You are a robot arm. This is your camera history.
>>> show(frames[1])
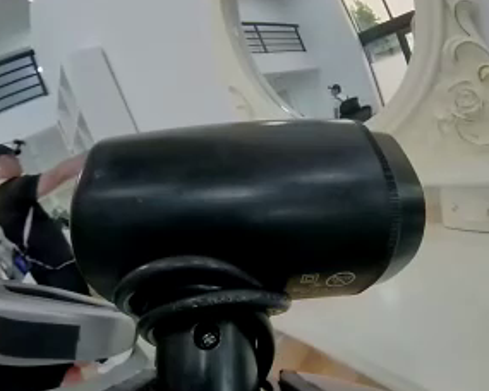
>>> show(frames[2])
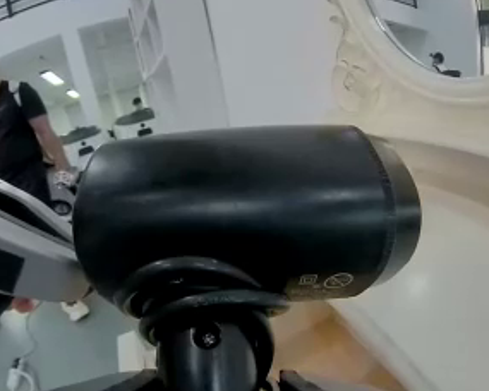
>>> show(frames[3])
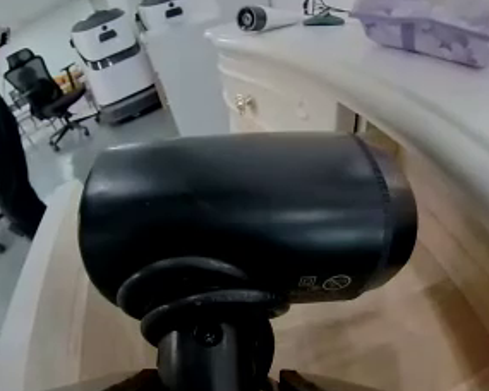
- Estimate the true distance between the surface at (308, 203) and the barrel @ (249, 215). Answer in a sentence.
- It comes to 2.1 centimetres.
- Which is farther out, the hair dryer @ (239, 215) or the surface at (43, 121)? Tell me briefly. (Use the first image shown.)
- the surface at (43, 121)
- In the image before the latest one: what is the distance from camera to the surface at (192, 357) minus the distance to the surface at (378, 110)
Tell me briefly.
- Close to -50.4 centimetres.
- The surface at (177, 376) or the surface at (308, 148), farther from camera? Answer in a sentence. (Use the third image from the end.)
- The farther one is the surface at (308, 148).
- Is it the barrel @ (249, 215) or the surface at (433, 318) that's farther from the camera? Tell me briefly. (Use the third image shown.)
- Looks like the surface at (433, 318).
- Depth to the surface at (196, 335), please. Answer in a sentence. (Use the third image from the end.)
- It's roughly 7.9 centimetres from the lens.
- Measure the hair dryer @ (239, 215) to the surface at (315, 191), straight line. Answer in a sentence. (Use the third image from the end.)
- My estimate is 2.8 centimetres.
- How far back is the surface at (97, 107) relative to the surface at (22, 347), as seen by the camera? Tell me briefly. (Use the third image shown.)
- Around 234.2 centimetres deeper.
